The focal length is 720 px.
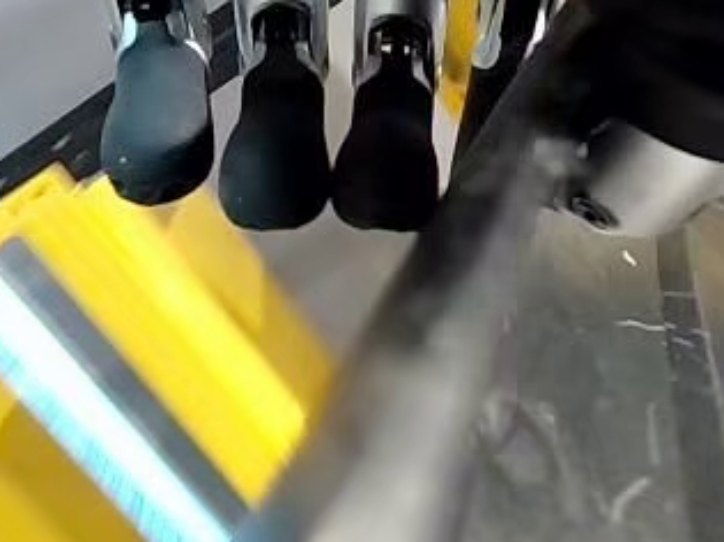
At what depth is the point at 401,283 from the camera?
0.260 feet

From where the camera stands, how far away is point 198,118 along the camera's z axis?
0.112 meters

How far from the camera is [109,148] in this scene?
107 mm

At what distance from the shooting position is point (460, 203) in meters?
0.092

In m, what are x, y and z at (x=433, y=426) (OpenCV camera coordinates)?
(0.006, 0.013, 0.062)

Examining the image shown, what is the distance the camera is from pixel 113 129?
108mm

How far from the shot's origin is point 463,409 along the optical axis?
0.065m

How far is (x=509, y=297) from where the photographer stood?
84 mm

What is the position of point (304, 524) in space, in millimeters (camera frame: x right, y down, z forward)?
(-4, 19, 56)

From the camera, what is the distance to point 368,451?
0.060m

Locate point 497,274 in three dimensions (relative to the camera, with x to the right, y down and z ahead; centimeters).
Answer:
(1.5, 0.0, 8.3)

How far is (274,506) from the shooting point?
0.188ft
